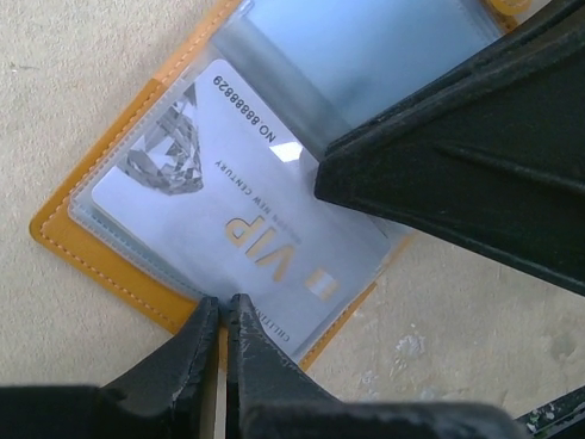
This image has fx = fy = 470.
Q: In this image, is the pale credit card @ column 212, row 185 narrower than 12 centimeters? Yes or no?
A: Yes
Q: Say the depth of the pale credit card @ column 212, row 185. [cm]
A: 14.4 centimeters
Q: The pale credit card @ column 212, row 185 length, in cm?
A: 9.1 centimeters
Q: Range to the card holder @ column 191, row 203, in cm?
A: 14.3 centimeters
